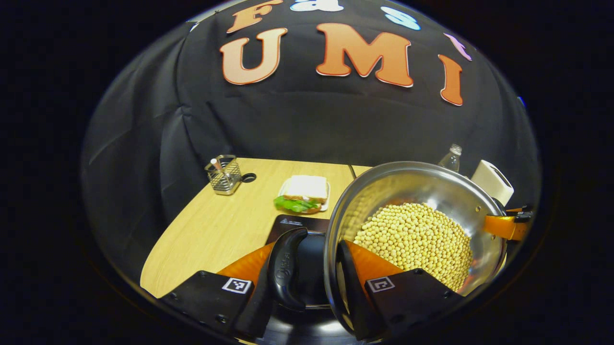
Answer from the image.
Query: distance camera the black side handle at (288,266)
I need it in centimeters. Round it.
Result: 8 cm
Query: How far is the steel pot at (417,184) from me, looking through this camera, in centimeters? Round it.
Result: 19 cm
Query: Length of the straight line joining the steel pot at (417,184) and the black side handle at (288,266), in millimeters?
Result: 216 mm
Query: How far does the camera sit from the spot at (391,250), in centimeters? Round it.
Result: 14 cm
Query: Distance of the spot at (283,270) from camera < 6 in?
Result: yes
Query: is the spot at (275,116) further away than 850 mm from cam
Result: no
